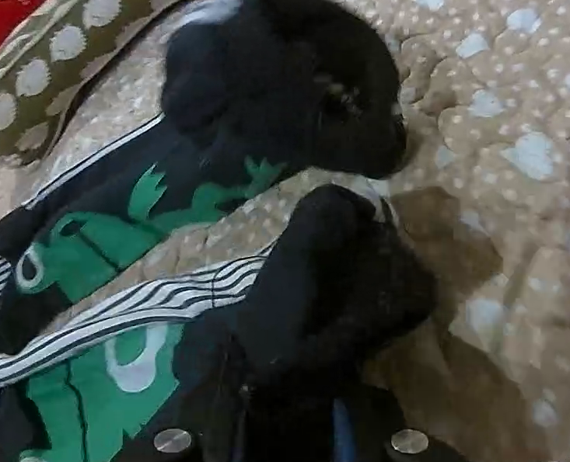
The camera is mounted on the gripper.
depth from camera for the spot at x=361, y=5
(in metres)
Around 0.229 m.
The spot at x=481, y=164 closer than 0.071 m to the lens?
No.
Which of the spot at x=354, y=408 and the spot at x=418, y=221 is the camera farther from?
The spot at x=418, y=221.
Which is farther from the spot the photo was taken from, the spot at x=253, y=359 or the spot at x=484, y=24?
The spot at x=484, y=24.
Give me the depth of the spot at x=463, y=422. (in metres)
Around 0.118 m.
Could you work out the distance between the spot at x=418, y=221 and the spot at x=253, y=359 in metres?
Around 0.081 m.
